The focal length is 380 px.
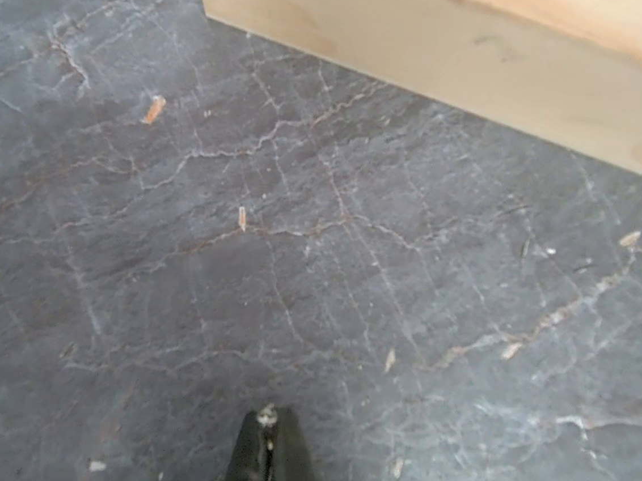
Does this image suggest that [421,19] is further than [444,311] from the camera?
No

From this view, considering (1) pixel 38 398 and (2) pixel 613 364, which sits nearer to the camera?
(1) pixel 38 398

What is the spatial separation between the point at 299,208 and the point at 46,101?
0.079m

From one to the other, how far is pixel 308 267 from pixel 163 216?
43 mm

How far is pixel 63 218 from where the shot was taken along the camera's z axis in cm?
9.5

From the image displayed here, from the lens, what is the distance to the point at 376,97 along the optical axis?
115mm

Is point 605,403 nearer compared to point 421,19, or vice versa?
point 421,19

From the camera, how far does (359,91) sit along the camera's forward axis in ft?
0.376

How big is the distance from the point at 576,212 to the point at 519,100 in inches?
1.46

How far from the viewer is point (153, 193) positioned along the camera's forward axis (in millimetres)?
100

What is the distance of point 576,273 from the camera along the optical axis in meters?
0.121

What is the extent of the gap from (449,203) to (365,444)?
0.217 ft

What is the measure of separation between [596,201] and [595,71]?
4.3cm

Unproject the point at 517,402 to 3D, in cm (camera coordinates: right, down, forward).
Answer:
(5.1, 4.0, 11.4)

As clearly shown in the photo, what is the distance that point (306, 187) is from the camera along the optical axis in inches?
4.28

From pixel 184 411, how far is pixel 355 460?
46 mm

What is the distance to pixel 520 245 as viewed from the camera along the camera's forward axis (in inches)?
4.67

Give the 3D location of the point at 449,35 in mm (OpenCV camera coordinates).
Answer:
(30, -46, 94)

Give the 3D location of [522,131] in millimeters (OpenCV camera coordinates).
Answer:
(59, -31, 123)

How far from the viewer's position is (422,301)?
112 mm

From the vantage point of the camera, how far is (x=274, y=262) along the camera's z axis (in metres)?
0.105
